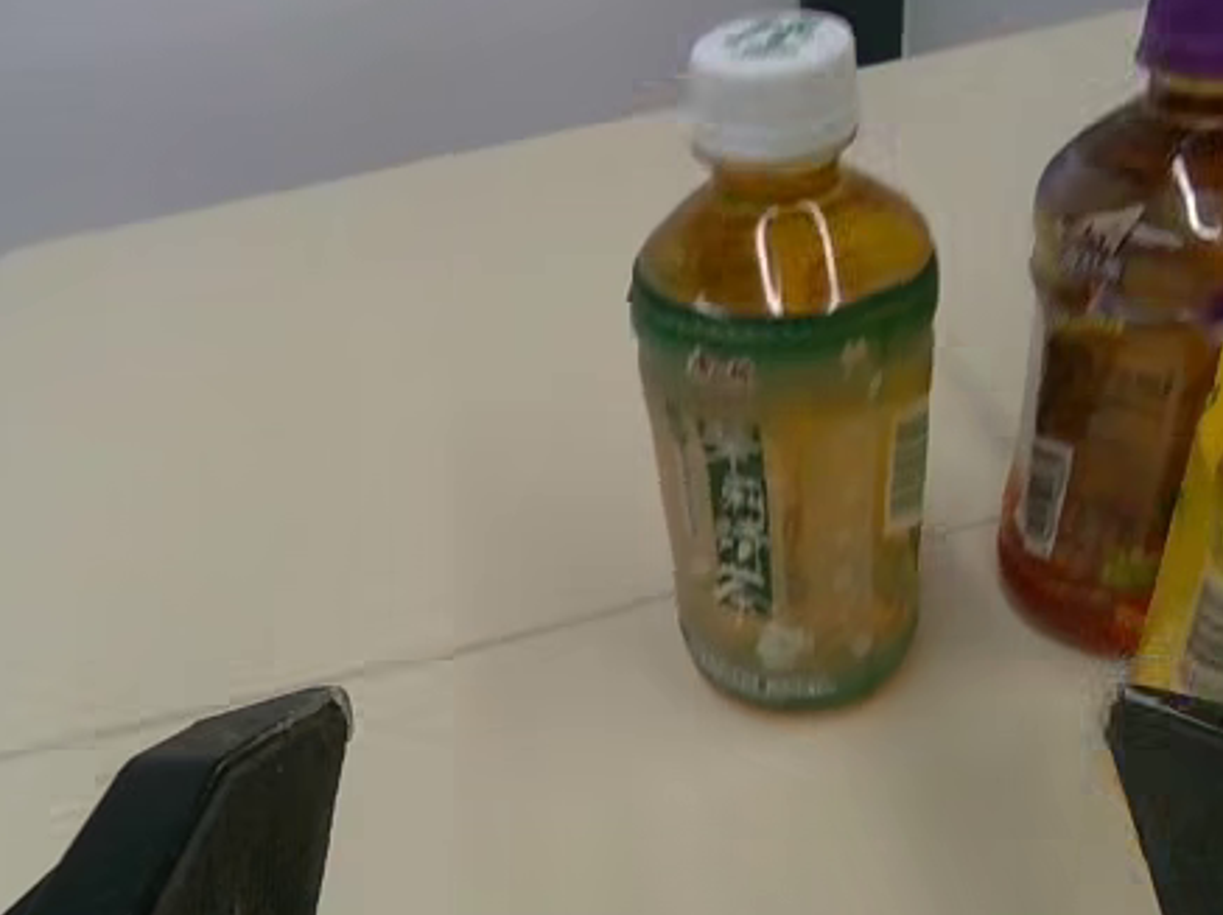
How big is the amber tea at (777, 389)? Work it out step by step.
Physical size ≈ 15.3 cm
Edge pixels: (758, 705), (800, 10)
Size in the image = √((800 − 758)² + (705 − 10)²) = 696 px
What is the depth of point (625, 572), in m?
0.329
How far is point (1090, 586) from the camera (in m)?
0.267
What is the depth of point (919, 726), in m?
0.270
